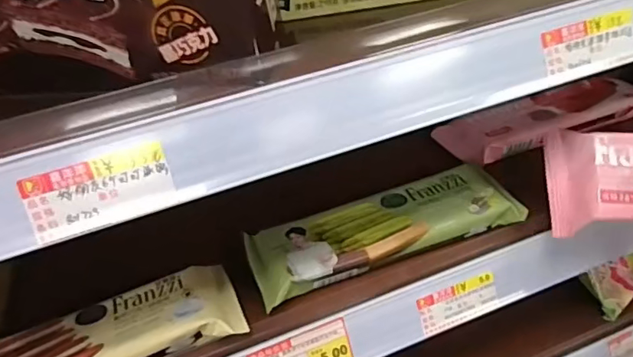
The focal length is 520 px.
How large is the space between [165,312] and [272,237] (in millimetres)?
96

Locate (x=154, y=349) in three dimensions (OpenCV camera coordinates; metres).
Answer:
(-0.101, 0.107, 0.322)

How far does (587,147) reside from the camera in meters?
0.355

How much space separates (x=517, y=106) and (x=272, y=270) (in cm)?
28.5

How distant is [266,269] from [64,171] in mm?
177

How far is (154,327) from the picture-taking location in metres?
0.324

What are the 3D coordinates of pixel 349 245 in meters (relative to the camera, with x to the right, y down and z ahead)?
(0.023, 0.048, 0.367)

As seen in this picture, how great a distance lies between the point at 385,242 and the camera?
1.195 feet

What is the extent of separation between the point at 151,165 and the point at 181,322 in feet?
0.428

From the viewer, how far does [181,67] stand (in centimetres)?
25.8

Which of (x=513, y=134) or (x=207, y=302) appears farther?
(x=513, y=134)

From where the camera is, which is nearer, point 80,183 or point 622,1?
point 80,183

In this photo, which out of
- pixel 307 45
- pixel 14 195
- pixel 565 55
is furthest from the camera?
pixel 307 45

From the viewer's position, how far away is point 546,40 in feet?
0.943

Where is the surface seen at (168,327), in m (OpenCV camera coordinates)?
(-0.094, 0.094, 0.325)

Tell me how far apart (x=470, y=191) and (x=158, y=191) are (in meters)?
0.252

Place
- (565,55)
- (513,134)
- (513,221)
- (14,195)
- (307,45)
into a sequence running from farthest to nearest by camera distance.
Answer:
1. (513,134)
2. (513,221)
3. (307,45)
4. (565,55)
5. (14,195)

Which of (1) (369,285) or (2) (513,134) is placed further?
(2) (513,134)

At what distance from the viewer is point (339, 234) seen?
1.241ft

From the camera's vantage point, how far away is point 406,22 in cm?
33.9

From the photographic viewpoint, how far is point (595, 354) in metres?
0.531

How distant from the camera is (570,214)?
352mm

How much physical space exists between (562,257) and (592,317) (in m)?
0.222
